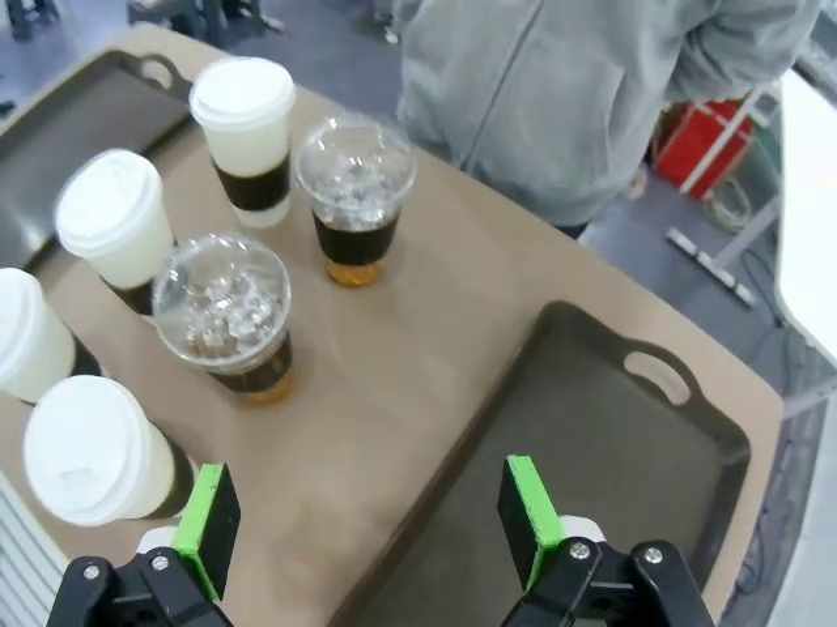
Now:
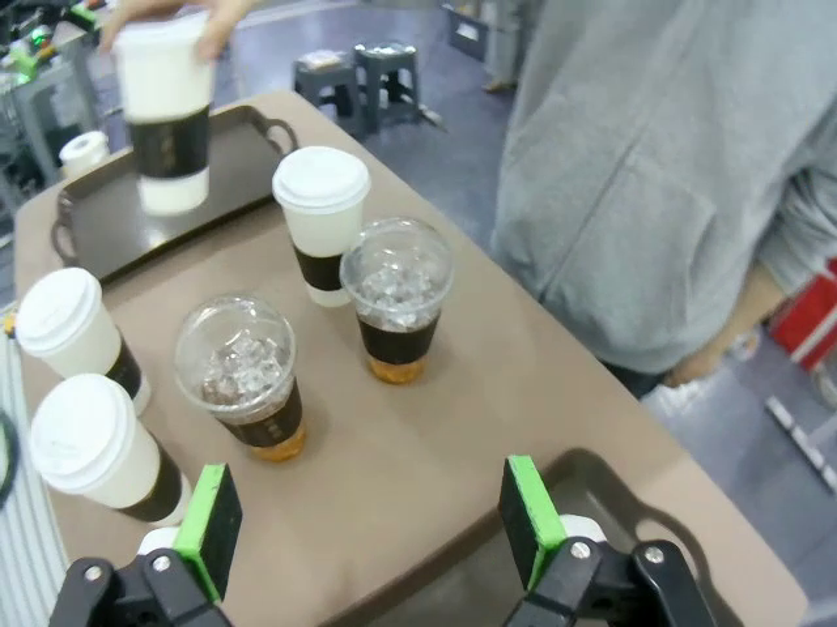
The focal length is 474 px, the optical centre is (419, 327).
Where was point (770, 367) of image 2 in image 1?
[662, 201]
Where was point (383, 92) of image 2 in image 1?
[221, 11]
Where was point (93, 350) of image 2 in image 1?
[53, 355]
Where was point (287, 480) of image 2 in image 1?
[290, 415]
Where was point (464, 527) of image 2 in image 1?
[475, 403]
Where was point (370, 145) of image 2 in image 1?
hidden
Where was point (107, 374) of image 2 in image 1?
[74, 373]
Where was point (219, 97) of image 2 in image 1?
[53, 64]
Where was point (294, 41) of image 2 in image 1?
out of view
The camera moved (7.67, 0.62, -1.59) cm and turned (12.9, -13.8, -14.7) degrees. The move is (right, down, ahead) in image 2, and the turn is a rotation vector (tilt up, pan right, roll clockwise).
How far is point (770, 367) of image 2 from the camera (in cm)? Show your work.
In image 1: (662, 201)
Lens distortion: too large to triangulate
Depth by eye: about 166.1 cm
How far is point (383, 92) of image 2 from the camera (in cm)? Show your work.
In image 1: (221, 11)
Lens distortion: too large to triangulate
Depth by eye: about 243.1 cm
